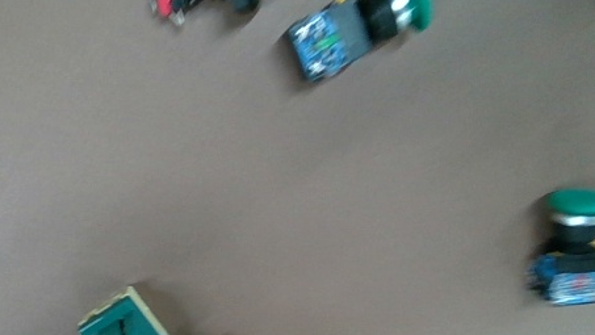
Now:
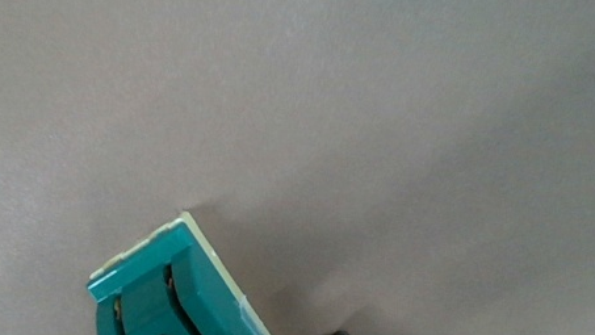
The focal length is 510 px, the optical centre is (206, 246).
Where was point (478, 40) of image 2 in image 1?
[278, 200]
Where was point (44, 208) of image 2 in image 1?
[49, 285]
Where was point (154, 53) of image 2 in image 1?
[110, 205]
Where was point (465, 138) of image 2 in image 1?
[275, 247]
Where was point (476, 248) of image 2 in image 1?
[284, 301]
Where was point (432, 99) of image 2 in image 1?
[257, 228]
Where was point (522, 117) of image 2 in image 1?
[302, 237]
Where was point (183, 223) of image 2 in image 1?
[128, 296]
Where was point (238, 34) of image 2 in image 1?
[155, 197]
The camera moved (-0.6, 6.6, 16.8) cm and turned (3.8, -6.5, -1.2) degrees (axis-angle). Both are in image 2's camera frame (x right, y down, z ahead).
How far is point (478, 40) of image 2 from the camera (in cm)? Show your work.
Match in image 1: (278, 200)
Lens distortion: small
Without the rotation = (278, 200) rotated by (-3.8, 6.5, 1.2) degrees = (338, 235)
Parallax in y = 235 - 40 = 195 px
Pixels from centre = 235 - 246 = -11 px
Depth = (focal length * move down - pixels from centre * move ahead) / parallax = (510 * 6.6 - (-11) * 16.8) / 195 = (3366 - (-184.8)) / 195 = 3550.8 / 195 = 18.2 cm
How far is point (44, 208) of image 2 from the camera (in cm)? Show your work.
Match in image 1: (49, 285)
Lens distortion: small
Without the rotation = (49, 285) rotated by (-3.8, 6.5, 1.2) degrees = (109, 315)
Parallax in y = 315 - 208 = 107 px
Pixels from centre = 315 - 246 = 69 px
Depth = (focal length * move down - pixels from centre * move ahead) / parallax = (510 * 6.6 - 69 * 16.8) / 107 = (3366 - 1159.2) / 107 = 2206.8 / 107 = 20.6 cm
